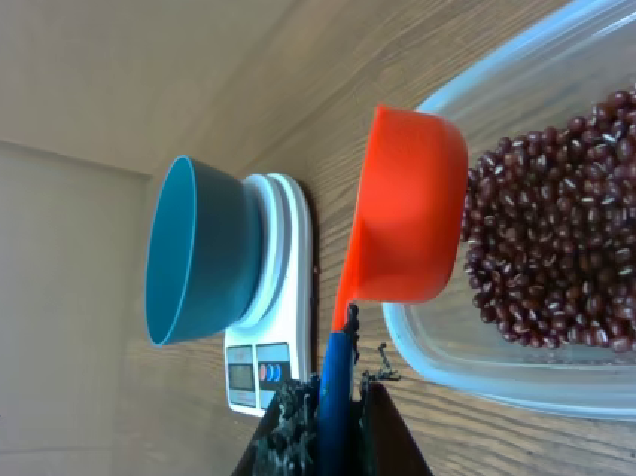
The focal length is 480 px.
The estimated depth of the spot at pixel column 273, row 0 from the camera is 54.9 centimetres.
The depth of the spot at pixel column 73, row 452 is 106.5 centimetres.
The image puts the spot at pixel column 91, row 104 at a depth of 84.1 centimetres.
